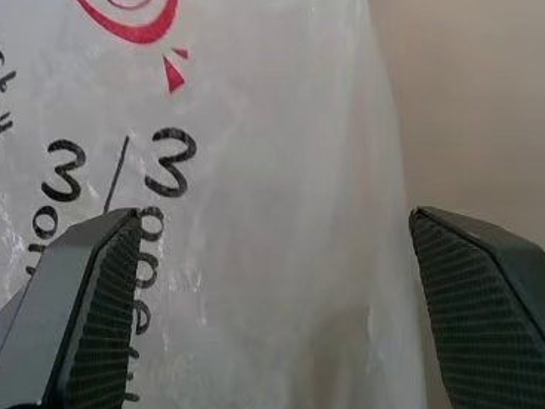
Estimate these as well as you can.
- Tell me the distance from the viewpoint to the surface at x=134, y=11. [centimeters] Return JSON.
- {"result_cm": 12.8}
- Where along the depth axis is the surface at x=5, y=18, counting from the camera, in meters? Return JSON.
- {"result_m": 0.145}
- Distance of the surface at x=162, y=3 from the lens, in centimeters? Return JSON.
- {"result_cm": 12.5}
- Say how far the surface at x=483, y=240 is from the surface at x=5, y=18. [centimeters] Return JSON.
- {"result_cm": 12.7}
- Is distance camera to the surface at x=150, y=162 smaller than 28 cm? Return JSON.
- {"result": true}
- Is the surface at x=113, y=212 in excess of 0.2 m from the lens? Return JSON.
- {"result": false}
